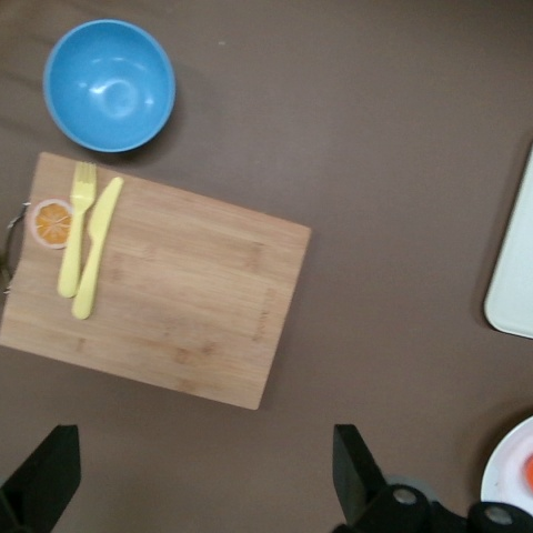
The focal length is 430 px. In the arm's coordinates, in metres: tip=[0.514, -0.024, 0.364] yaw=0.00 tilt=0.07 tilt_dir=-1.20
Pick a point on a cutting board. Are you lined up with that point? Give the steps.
Cutting board: at (153, 278)
Spot straight below the gripper: (218, 279)
Gap right in the picture ≈ -0.077 m
Gap up in the picture ≈ 0.004 m
Picture right, in the arm's axes = (cos(yaw), sin(yaw)) = (cos(0.00), sin(0.00)) = (1.000, 0.000)
Picture up, in the arm's axes = (-sin(yaw), cos(yaw)) = (0.000, 1.000)
Move = gap right · picture right + gap up · picture up = -0.077 · (1.000, 0.000) + 0.004 · (0.000, 1.000) = (-0.077, 0.004) m
Goal = tip + move = (0.514, -0.024) + (-0.077, 0.004) = (0.437, -0.020) m
Length of the move = √((-0.077)² + 0.004²) = 0.077 m
Lined up (within 0.02 m)? 0.077 ≥ 0.02, so no
